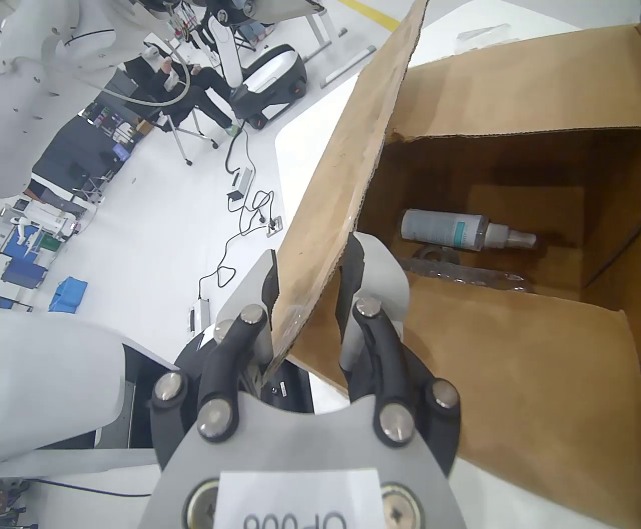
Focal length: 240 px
I need the depth offset of the spot at pixel <137, 250> relative to the spot at pixel <224, 43>, please. Round it.
Answer: 87 centimetres
Camera distance of the spot at pixel <163, 194>? Round it.
Answer: 276 centimetres
Need the farther of the spot at pixel <487, 232> and the spot at pixel <428, 119> from the camera.
Answer: the spot at pixel <487, 232>
How far away does the spot at pixel <547, 230> sit from the point where this was shot? Round it.
Answer: 24 centimetres
